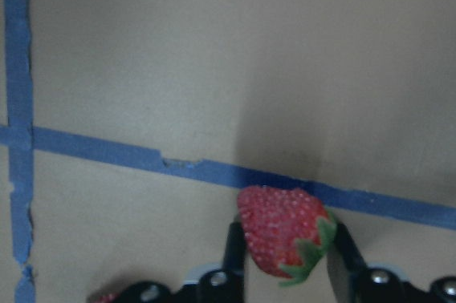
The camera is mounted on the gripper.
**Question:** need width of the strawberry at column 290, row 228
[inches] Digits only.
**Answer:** 1.4

